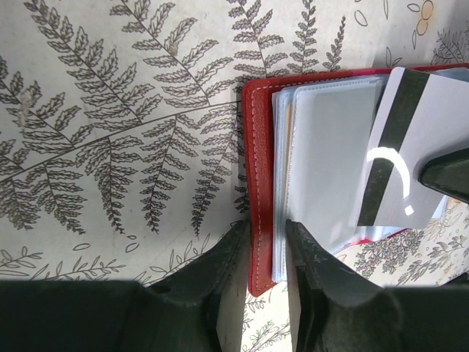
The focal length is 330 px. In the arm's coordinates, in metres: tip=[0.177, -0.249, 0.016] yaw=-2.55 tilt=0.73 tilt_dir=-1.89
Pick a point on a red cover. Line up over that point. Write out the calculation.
Red cover: at (259, 88)
Spot straight below the gripper: (267, 228)
Error right in the picture ≈ -0.003 m
Error up in the picture ≈ 0.061 m
Picture right, in the arm's axes = (cos(yaw), sin(yaw)) = (cos(-2.55), sin(-2.55)) = (-0.830, -0.558)
Picture up, in the arm's axes = (-sin(yaw), cos(yaw)) = (0.558, -0.830)
Move = error right × picture right + error up × picture up = -0.003 × (-0.830, -0.558) + 0.061 × (0.558, -0.830) = (0.037, -0.049) m
New position = tip + move = (0.177, -0.249) + (0.037, -0.049) = (0.214, -0.298) m
Distance to move = √(0.037² + (-0.049)²) = 0.061 m
Already lined up (within 0.02 m)? 0.061 ≥ 0.02, so no
